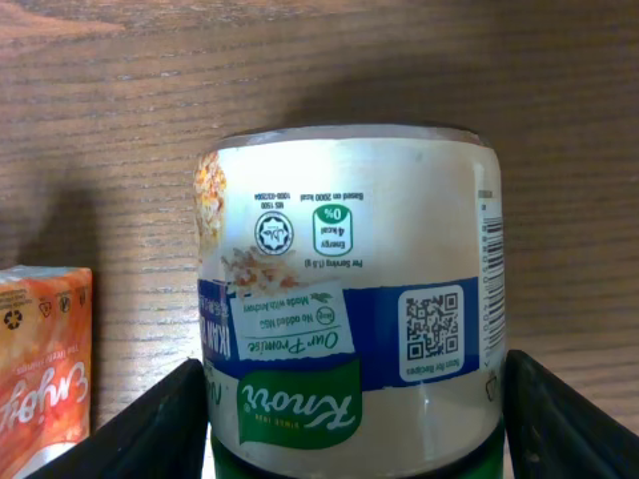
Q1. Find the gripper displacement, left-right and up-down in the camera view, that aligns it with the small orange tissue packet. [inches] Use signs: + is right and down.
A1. [-3.2, -0.4]

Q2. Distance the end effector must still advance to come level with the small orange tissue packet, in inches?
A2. 0.5

